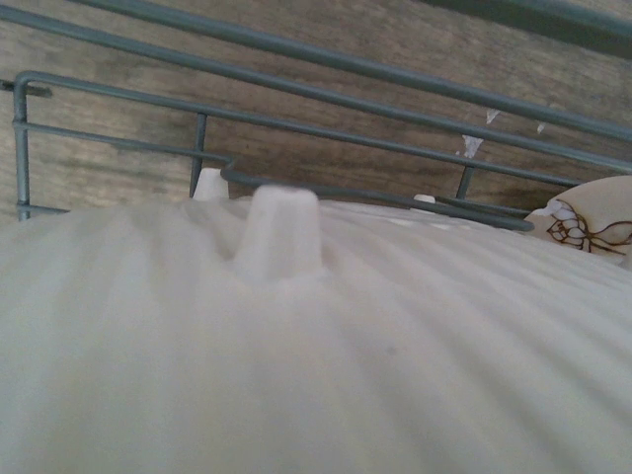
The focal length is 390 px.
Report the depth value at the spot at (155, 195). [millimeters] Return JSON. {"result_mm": 167}
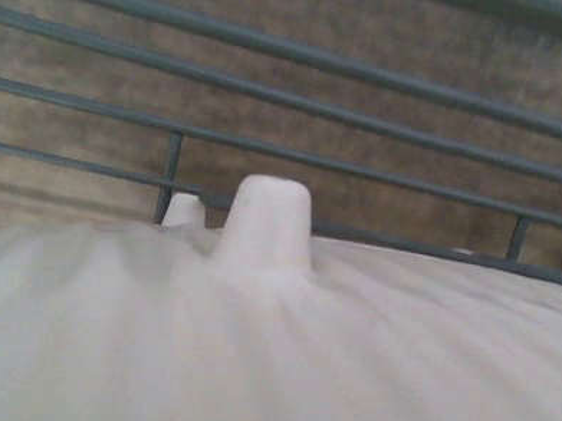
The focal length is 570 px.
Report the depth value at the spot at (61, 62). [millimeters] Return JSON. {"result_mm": 180}
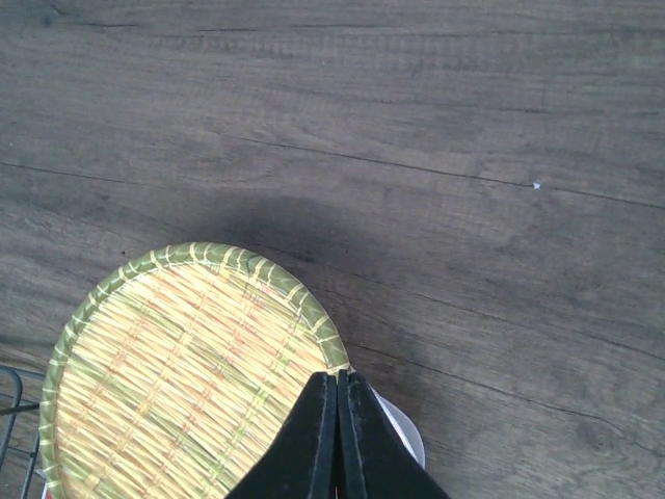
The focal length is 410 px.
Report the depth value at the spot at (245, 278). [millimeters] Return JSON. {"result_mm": 219}
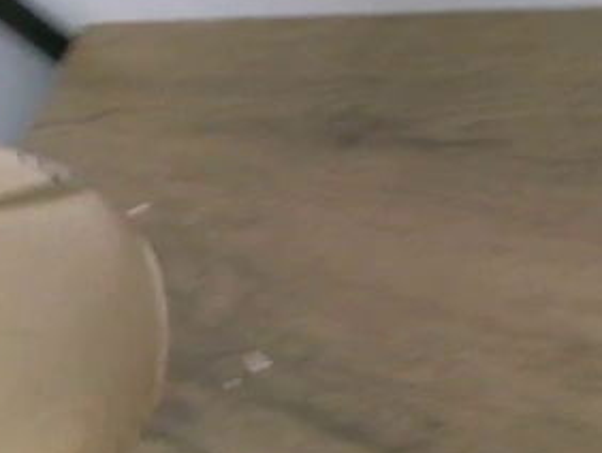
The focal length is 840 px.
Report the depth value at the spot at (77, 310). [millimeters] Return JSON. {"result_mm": 215}
